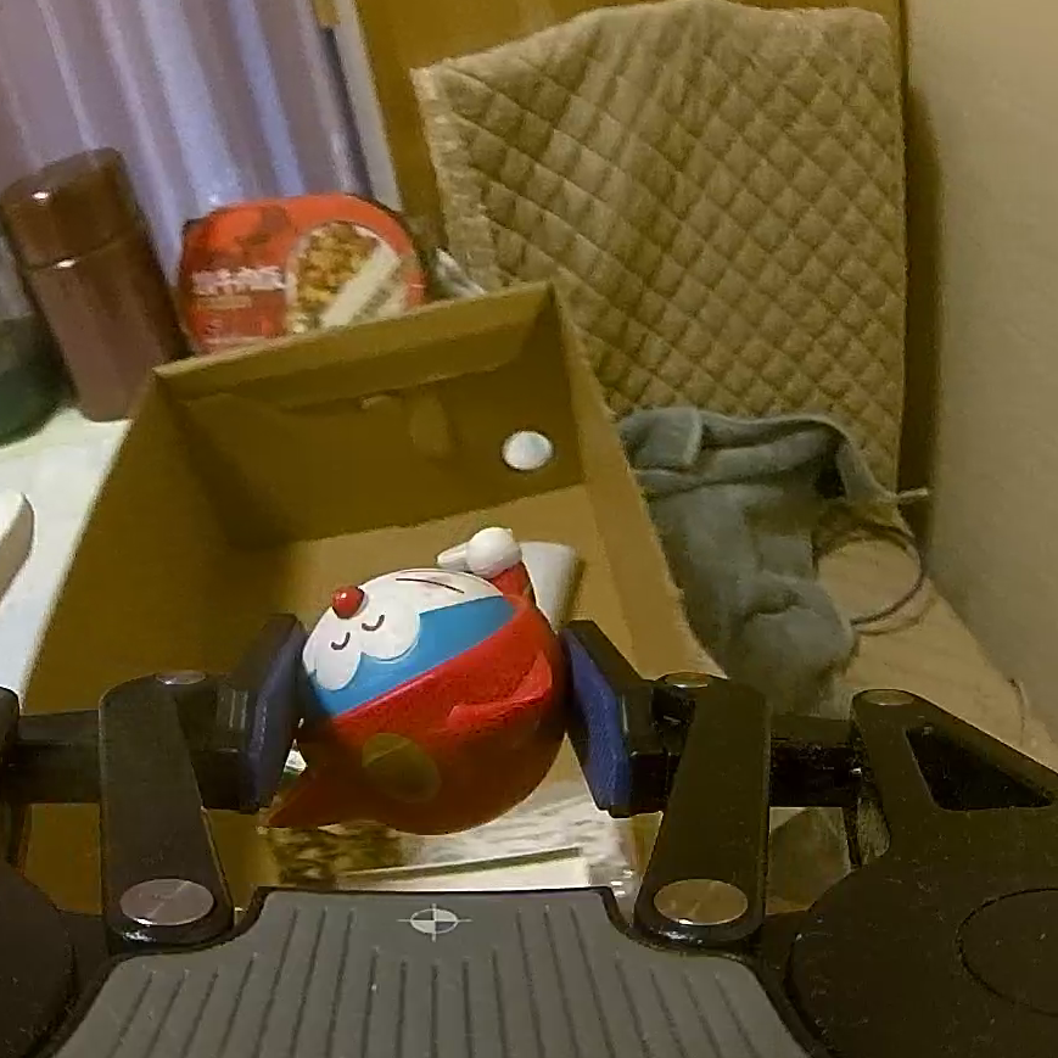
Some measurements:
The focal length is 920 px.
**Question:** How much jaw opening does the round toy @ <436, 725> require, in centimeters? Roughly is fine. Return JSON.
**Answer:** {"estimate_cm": 3}

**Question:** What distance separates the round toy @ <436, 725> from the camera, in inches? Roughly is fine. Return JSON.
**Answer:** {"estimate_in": 4}

